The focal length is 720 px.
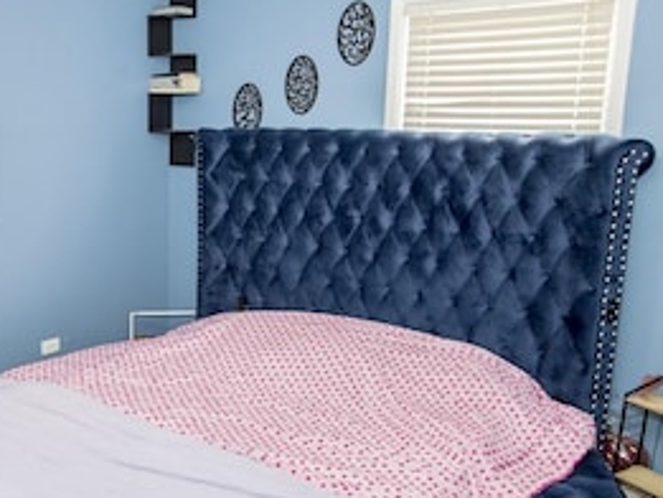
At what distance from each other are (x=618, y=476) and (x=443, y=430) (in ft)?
2.96

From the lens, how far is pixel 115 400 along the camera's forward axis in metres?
2.51

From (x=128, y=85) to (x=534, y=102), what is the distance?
2118mm

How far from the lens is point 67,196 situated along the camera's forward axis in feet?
12.3

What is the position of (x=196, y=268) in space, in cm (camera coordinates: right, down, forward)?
(-81, 11, 419)

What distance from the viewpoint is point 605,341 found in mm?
3056

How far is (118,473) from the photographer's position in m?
2.02

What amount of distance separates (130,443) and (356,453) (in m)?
0.70

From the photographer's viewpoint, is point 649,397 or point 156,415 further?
point 649,397

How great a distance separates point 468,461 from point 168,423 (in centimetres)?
95

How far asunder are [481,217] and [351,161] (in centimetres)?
64

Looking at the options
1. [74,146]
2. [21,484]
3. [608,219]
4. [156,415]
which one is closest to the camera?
[21,484]

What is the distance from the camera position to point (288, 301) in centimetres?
363

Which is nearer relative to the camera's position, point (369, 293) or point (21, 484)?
point (21, 484)

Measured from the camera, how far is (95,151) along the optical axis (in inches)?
151

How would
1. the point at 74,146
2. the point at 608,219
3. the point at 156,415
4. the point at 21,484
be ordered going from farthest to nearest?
the point at 74,146
the point at 608,219
the point at 156,415
the point at 21,484

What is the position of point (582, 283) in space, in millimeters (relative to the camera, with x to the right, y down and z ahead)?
(904, 128, 3026)

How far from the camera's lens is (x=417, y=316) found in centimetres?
331

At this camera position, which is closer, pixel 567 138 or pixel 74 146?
pixel 567 138

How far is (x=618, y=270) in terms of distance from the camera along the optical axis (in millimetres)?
3022

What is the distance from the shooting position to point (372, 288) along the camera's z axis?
3.41 m

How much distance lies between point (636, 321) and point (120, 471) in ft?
6.97

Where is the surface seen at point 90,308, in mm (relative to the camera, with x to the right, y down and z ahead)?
(-1396, 348, 3964)
